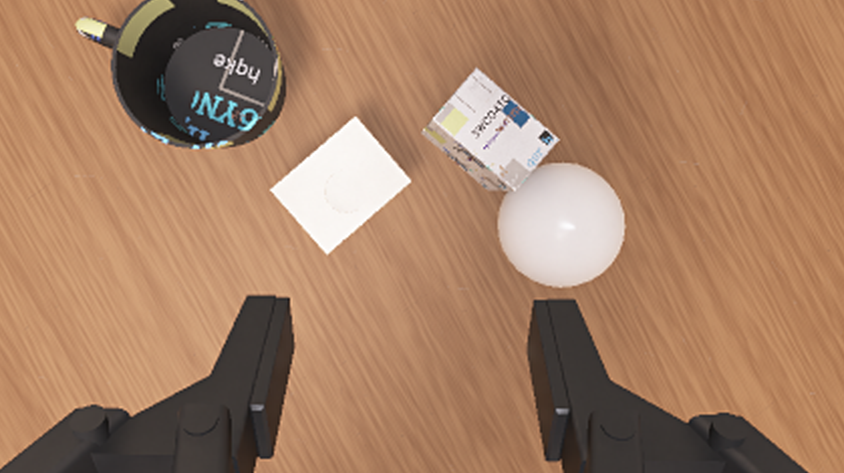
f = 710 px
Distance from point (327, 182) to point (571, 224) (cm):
13.2
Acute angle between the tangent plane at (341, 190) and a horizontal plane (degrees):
1
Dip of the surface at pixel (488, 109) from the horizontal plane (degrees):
0
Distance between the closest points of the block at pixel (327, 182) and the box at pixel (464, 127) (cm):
2.5
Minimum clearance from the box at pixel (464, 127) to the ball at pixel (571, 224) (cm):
0.5
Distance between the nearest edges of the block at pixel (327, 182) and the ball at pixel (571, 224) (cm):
5.3
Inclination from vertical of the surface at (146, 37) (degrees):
3
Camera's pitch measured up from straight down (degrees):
6
